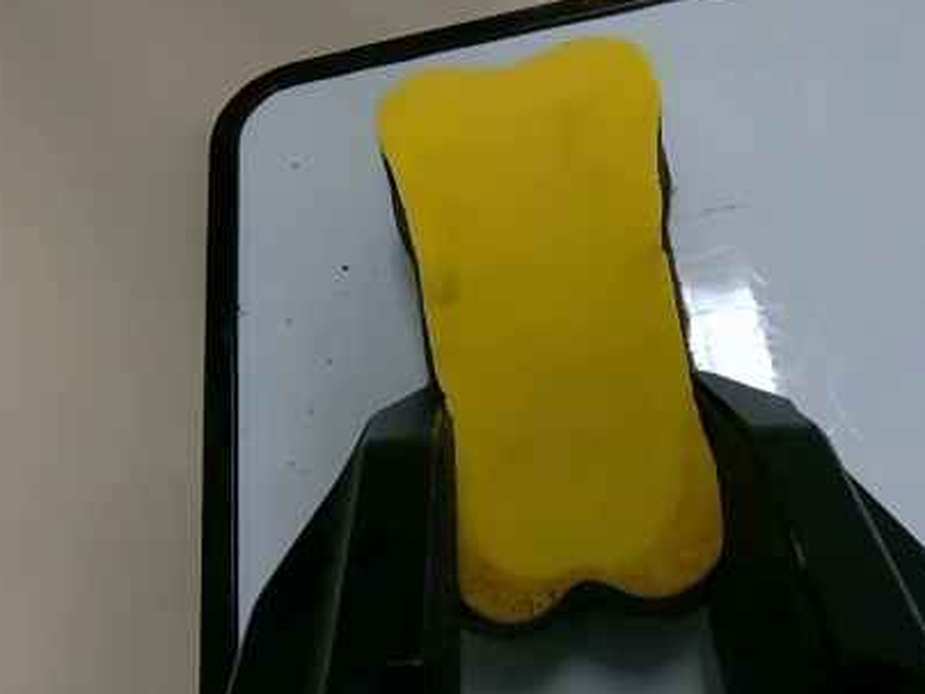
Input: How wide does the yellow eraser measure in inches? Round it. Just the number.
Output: 1
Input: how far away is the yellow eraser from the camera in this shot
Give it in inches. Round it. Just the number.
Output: 4
